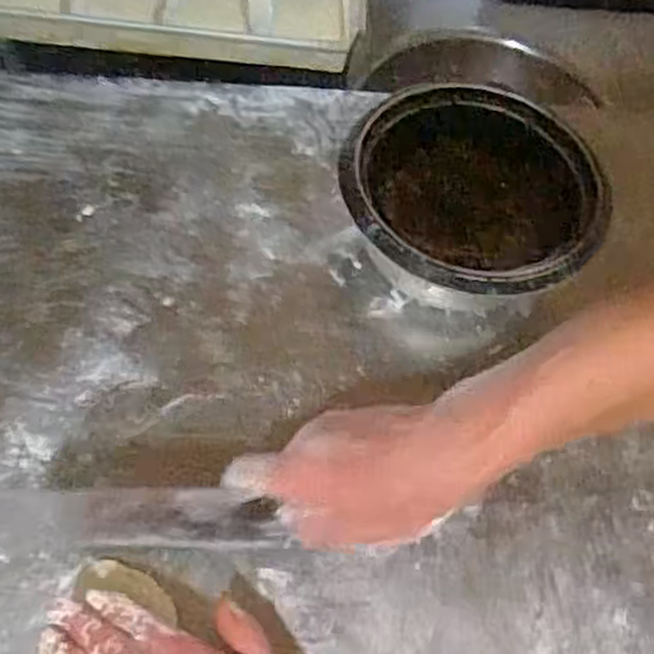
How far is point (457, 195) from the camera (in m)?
0.568
